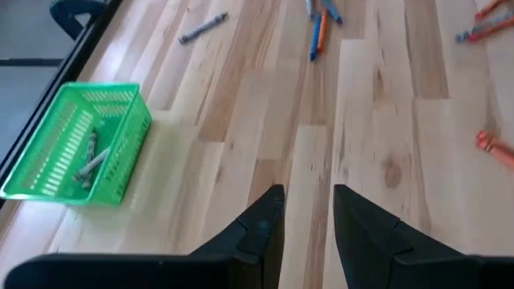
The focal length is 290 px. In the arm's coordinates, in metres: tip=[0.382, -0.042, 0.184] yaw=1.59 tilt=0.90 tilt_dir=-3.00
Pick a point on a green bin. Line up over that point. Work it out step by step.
Green bin: pixel (103, 107)
Where the gripper would land: (328, 272)
Offset right in the image ≈ -0.287 m
Offset up in the image ≈ 0.209 m
Image right, in the arm's axes = (cos(yaw), sin(yaw)) = (cos(1.59), sin(1.59)) = (-0.019, 1.000)
Image up, in the arm's axes = (-sin(yaw), cos(yaw)) = (-1.000, -0.019)
Move = offset right * image right + offset up * image up = -0.287 * (-0.019, 1.000) + 0.209 * (-1.000, -0.019) = (-0.204, -0.291) m
New position = tip + move = (0.382, -0.042) + (-0.204, -0.291) = (0.178, -0.333) m
Length of the move = sqrt((-0.204)^2 + (-0.291)^2) = 0.355 m
Lined up to begin with (within 0.02 m)? 0.355 >= 0.02, so no
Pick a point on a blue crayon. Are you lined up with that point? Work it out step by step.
Blue crayon: pixel (317, 18)
Where the gripper would land: (328, 272)
Offset right in the image ≈ 0.011 m (measured in the arm's xy plane; from this camera angle, the point appears left of the landing spot)
Offset up in the image ≈ 0.350 m
Image right, in the arm's axes = (cos(yaw), sin(yaw)) = (cos(1.59), sin(1.59)) = (-0.019, 1.000)
Image up, in the arm's axes = (-sin(yaw), cos(yaw)) = (-1.000, -0.019)
Move = offset right * image right + offset up * image up = 0.011 * (-0.019, 1.000) + 0.350 * (-1.000, -0.019) = (-0.350, 0.004) m
New position = tip + move = (0.382, -0.042) + (-0.350, 0.004) = (0.032, -0.038) m
Length of the move = sqrt((-0.350)^2 + 0.004^2) = 0.350 m
Lined up (within 0.02 m)? 0.350 >= 0.02, so no
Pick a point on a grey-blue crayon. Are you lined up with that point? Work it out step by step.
Grey-blue crayon: pixel (190, 36)
Where the gripper would land: (328, 272)
Offset right in the image ≈ -0.190 m
Offset up in the image ≈ 0.346 m
Image right, in the arm's axes = (cos(yaw), sin(yaw)) = (cos(1.59), sin(1.59)) = (-0.019, 1.000)
Image up, in the arm's axes = (-sin(yaw), cos(yaw)) = (-1.000, -0.019)
Move = offset right * image right + offset up * image up = -0.190 * (-0.019, 1.000) + 0.346 * (-1.000, -0.019) = (-0.342, -0.197) m
New position = tip + move = (0.382, -0.042) + (-0.342, -0.197) = (0.040, -0.239) m
Length of the move = sqrt((-0.342)^2 + (-0.197)^2) = 0.395 m
Lined up (within 0.02 m)? 0.395 >= 0.02, so no
